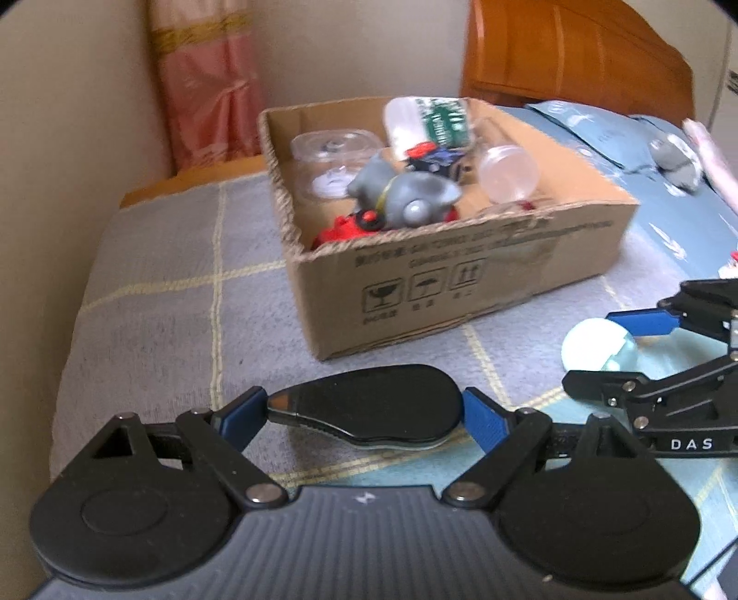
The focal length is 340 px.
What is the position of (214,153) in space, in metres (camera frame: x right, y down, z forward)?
(-0.340, -0.354, 0.665)

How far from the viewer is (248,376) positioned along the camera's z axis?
183mm

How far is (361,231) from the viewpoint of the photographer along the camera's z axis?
200mm

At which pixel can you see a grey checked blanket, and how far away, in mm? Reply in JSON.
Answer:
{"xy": [162, 323], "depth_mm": 202}

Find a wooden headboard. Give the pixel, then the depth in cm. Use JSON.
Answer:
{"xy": [577, 51], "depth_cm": 81.6}

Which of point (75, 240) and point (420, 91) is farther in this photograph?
point (420, 91)

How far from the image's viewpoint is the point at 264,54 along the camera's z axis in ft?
2.610

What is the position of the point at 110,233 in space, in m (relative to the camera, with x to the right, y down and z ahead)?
(-0.254, -0.076, 0.269)

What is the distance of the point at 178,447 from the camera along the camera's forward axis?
86 millimetres

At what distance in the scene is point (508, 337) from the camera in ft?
0.672

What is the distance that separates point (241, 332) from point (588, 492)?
19.6cm

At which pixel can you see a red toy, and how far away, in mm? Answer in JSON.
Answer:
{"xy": [342, 229], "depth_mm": 201}

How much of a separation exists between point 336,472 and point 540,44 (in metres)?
1.318

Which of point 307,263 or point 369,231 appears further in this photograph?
point 369,231

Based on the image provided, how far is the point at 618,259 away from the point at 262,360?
32.1 cm

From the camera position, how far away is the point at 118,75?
0.365 metres

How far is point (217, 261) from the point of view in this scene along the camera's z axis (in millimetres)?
244

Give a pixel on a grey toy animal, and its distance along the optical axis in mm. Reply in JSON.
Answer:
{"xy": [406, 194], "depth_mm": 199}

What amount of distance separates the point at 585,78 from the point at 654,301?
124.9 cm

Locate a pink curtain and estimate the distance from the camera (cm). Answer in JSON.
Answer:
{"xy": [208, 93], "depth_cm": 59.8}

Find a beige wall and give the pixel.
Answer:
(69, 116)

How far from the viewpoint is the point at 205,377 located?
180 mm

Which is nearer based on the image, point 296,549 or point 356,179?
point 296,549
